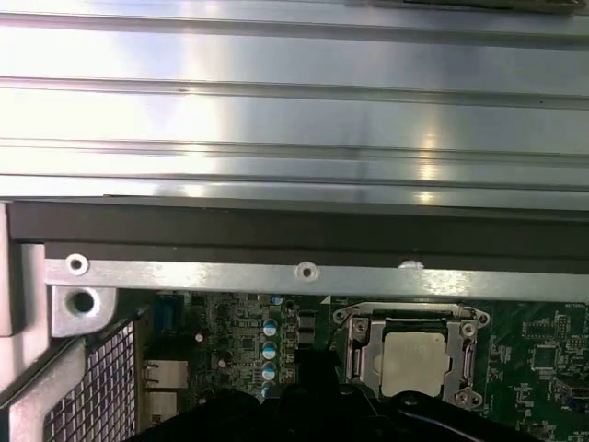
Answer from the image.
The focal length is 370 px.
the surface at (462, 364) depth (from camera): 0.237 m
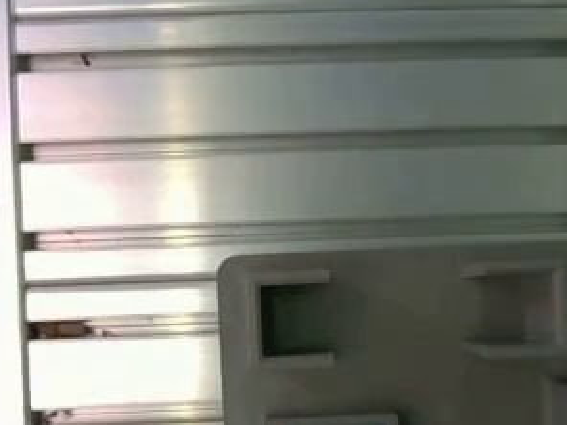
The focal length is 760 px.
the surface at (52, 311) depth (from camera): 0.337 m
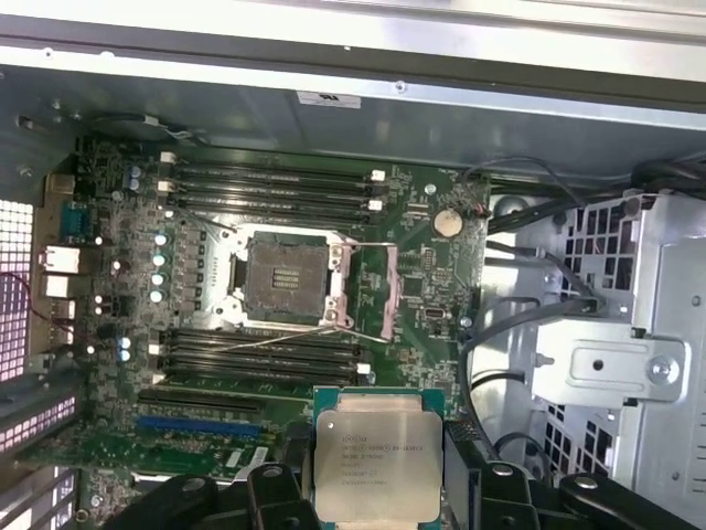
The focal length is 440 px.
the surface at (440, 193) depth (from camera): 0.324 m
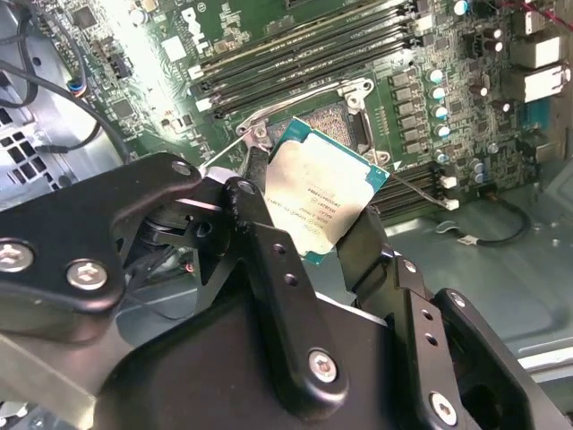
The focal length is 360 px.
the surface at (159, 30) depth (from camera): 0.231 m
